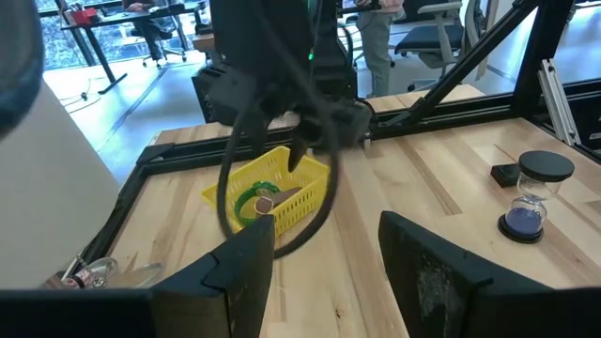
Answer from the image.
What's the left-right separation from the fingertips to the yellow basket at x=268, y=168?
(A) left by 2.6 inches (B) right by 2.6 inches
A
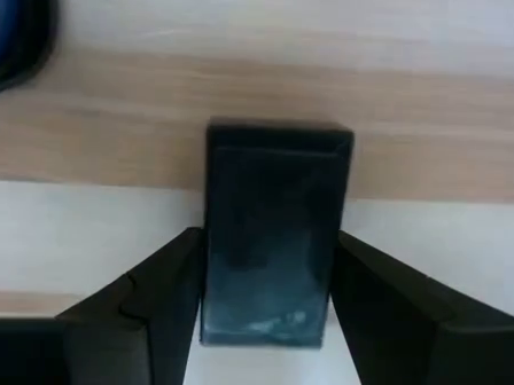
What's the left-right separation from the fingertips to the black disc?
(A) right by 2.4 inches (B) left by 2.4 inches
B
